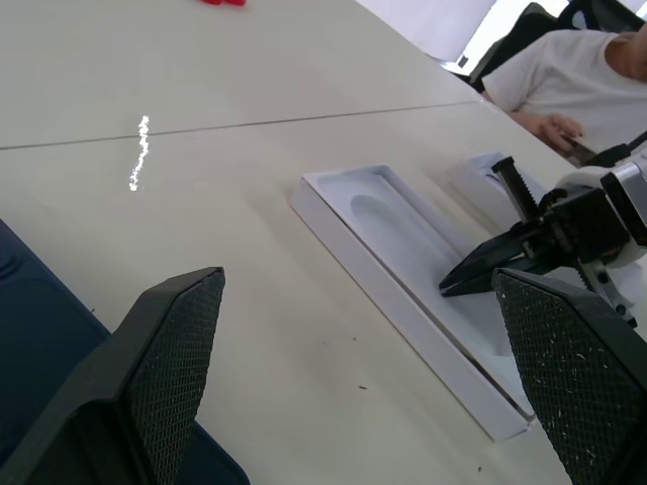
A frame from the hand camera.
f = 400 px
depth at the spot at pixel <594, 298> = 7.6 cm
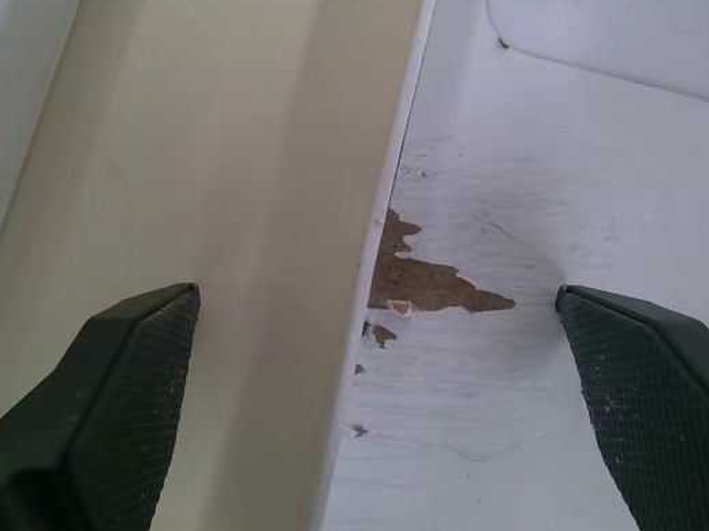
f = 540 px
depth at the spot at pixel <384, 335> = 11.0 cm
